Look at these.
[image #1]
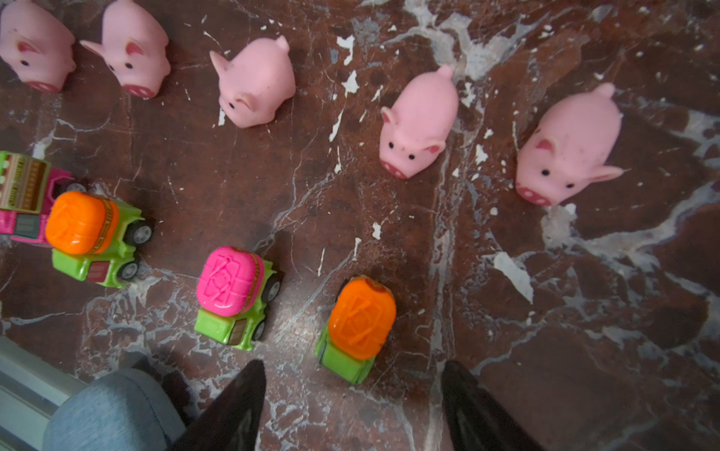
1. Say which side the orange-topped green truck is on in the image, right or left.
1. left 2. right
1
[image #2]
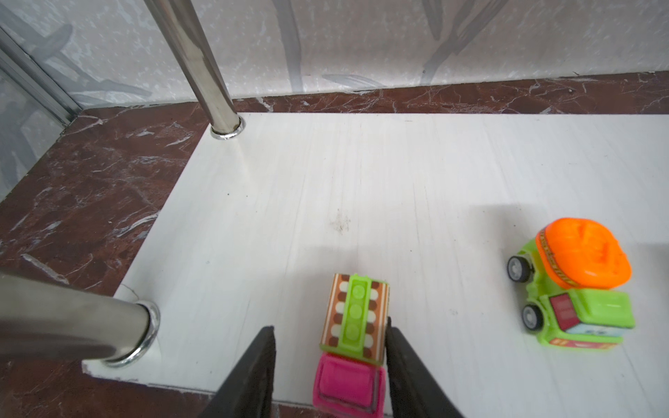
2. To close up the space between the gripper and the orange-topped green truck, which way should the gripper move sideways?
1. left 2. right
2
